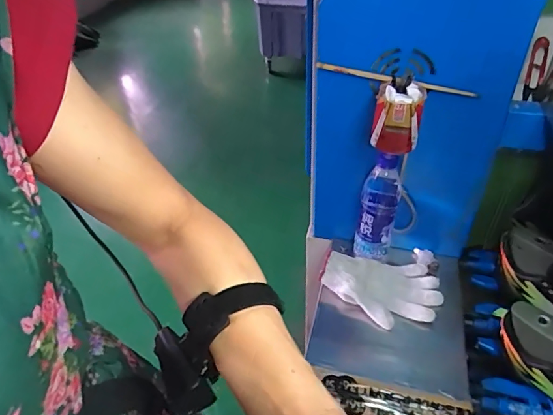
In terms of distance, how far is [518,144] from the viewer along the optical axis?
644mm

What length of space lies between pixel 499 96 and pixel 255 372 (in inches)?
20.70

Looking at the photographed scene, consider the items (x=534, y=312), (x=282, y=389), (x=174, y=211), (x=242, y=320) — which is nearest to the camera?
(x=282, y=389)

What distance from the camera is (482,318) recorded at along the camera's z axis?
0.740 metres

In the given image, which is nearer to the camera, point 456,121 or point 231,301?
point 231,301

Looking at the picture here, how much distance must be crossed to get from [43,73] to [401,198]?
615mm

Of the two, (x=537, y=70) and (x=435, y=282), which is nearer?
(x=537, y=70)

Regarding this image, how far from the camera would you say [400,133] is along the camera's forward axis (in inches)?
23.90

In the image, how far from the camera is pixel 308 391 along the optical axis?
0.952ft

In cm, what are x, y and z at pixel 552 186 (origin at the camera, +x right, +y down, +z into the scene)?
(46.0, -3.5, 72.8)

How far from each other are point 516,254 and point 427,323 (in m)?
0.196

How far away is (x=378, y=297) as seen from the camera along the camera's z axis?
732mm

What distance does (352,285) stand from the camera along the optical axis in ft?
2.363

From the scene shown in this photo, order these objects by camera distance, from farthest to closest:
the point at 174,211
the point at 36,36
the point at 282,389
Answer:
the point at 174,211, the point at 282,389, the point at 36,36

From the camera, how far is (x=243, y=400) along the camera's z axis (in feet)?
0.996

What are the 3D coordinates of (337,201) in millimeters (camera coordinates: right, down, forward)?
(117, -11, 829)

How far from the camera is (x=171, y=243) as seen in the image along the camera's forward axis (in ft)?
1.205

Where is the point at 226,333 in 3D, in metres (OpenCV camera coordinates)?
(-0.037, 0.093, 0.322)

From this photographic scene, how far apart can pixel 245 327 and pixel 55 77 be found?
205 millimetres

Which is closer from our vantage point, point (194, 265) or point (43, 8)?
point (43, 8)

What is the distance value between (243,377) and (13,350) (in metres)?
0.154

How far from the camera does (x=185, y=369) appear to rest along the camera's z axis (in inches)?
13.30

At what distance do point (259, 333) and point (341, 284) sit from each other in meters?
0.433
